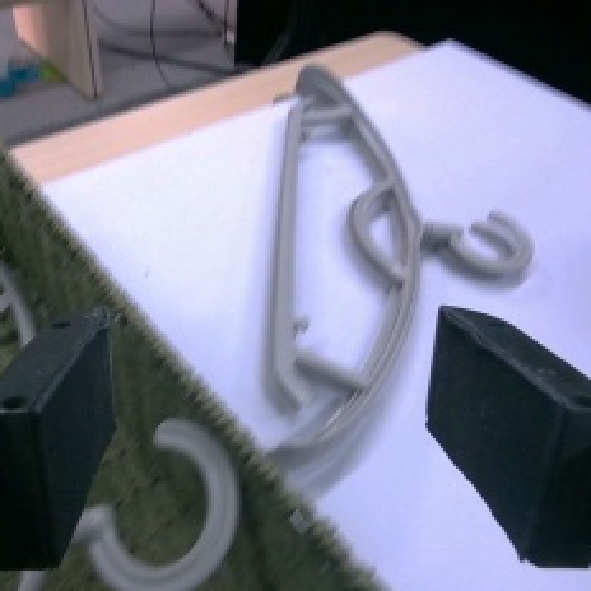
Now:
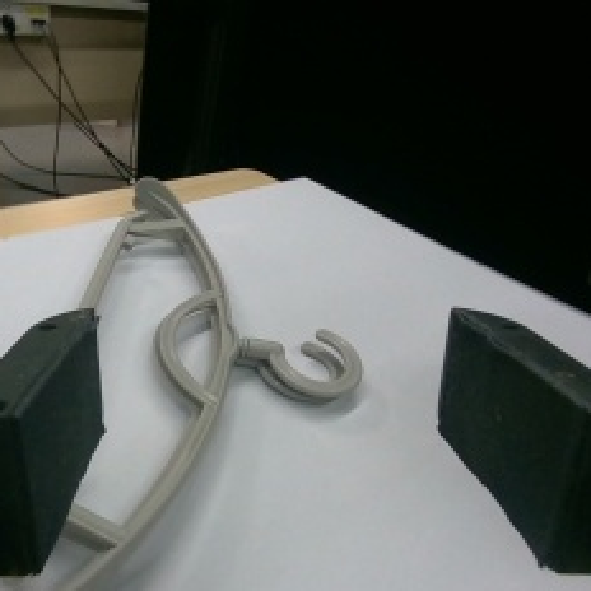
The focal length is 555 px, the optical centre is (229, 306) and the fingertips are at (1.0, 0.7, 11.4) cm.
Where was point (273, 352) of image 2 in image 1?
[453, 235]
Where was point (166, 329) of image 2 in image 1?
[358, 216]
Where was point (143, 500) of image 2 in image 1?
[375, 357]
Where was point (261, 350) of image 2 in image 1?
[442, 233]
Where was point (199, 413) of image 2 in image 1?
[399, 292]
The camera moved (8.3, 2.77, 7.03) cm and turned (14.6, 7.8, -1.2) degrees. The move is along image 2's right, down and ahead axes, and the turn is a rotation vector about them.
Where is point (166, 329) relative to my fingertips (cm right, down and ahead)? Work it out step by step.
Match in image 1: (358, 216)
Lens distortion: small
Corrected for the turn = (358, 216) rotated by (-14.6, -7.8, 1.2) degrees = (280, 361)
Parallax in x = 280 - 166 = 114 px
Pixels from centre = 280 - 229 = 51 px
Depth = (focal length * move right - pixels from centre * move ahead) / parallax = (555 * 8.3 - 51 * 7.03) / 114 = (4606.5 - 358.53) / 114 = 4247.97 / 114 = 37.3 cm
Right of the camera = (x - centre x) * depth / focal length = (166 - 229) * 37.3 / 555 = -4.2 cm
Down from the camera = (y - centre y) * depth / focal length = (329 - 306) * 37.3 / 555 = 1.5 cm
Offset = (right, down, depth) - fingertips = (-4.2, 1.5, 37.3) - (1.0, 0.7, 11.4) = (-5.2, 0.8, 25.9) cm
Between the fingers? no
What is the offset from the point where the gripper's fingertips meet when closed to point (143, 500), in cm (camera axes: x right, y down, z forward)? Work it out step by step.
Match in image 1: (375, 357)
Lens distortion: small
Corrected for the turn = (375, 357) rotated by (-14.6, -7.8, 1.2) degrees = (300, 506)
Parallax in x = 300 - 143 = 157 px
Pixels from centre = 300 - 229 = 71 px
Depth = (focal length * move right - pixels from centre * move ahead) / parallax = (555 * 8.3 - 71 * 7.03) / 157 = (4606.5 - 499.13) / 157 = 4107.37 / 157 = 26.2 cm
Right of the camera = (x - centre x) * depth / focal length = (143 - 229) * 26.2 / 555 = -4.1 cm
Down from the camera = (y - centre y) * depth / focal length = (500 - 306) * 26.2 / 555 = 9.2 cm
Offset = (right, down, depth) - fingertips = (-4.1, 9.2, 26.2) - (1.0, 0.7, 11.4) = (-5.1, 8.5, 14.8) cm
Between the fingers? no
